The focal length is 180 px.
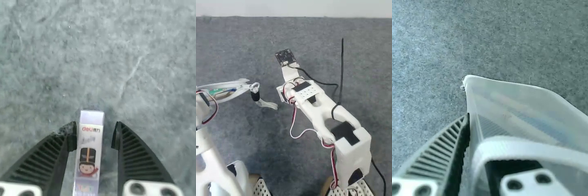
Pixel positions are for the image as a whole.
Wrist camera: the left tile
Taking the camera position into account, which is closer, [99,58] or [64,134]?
[64,134]

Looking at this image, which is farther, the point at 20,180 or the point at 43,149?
the point at 43,149

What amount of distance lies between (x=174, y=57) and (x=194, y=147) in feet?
0.25

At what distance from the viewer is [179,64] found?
0.16 metres

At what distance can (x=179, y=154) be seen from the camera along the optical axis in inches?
5.88

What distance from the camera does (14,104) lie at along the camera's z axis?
15.5cm

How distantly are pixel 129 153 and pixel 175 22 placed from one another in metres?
0.13

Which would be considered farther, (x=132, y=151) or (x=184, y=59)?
(x=184, y=59)

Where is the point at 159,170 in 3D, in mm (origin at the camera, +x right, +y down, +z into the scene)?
(29, 34, 88)

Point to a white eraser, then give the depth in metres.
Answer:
(89, 151), 0.129 metres

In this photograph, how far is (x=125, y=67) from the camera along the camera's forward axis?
16.2cm

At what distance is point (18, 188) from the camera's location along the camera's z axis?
0.242 ft

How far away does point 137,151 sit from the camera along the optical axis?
0.341 ft

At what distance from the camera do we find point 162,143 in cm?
15.1

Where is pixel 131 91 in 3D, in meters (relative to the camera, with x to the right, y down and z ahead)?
(0.028, -0.005, 0.159)

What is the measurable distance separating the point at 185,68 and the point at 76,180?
127mm

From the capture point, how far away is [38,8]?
0.17 m

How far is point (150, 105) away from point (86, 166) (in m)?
0.07
